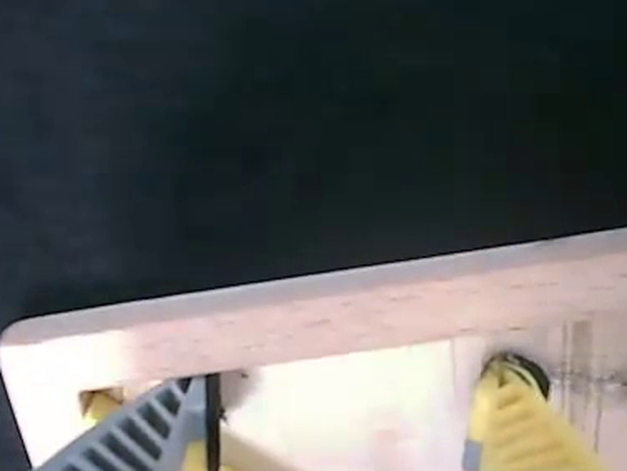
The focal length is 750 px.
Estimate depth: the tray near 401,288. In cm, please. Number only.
11.3
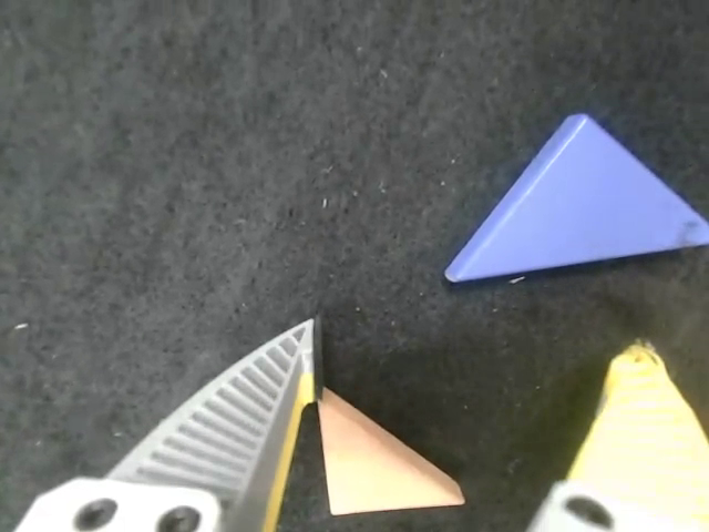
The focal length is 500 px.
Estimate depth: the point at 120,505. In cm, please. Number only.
7.0
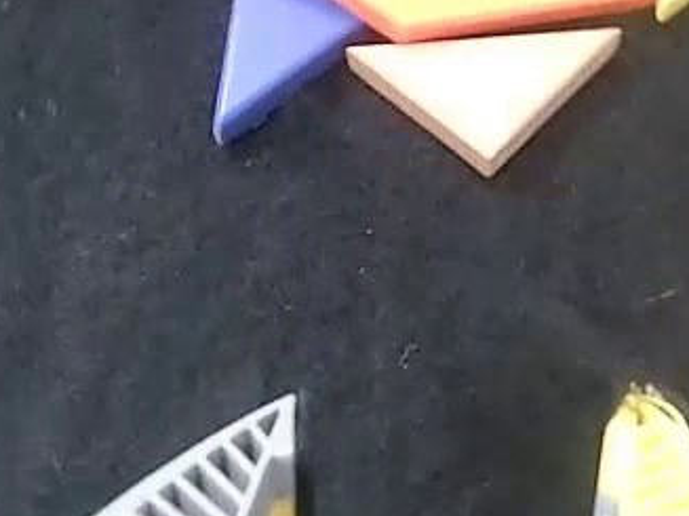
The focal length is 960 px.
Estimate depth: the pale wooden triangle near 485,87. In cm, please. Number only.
16.6
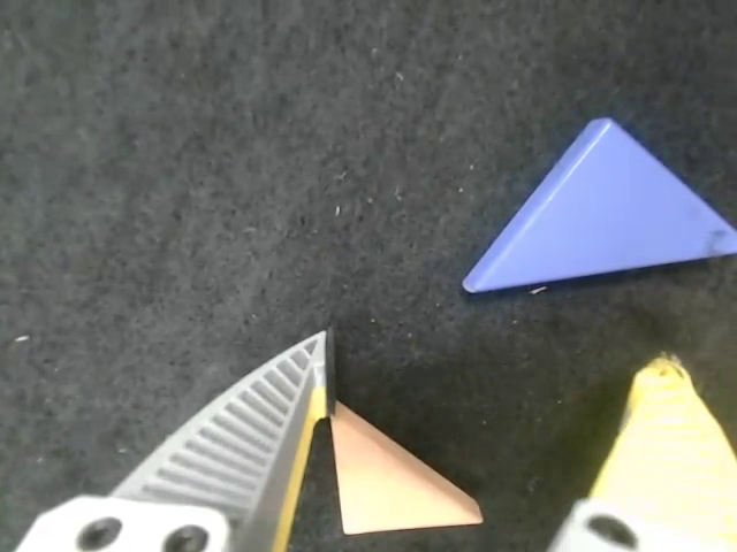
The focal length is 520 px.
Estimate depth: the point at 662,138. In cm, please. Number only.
11.5
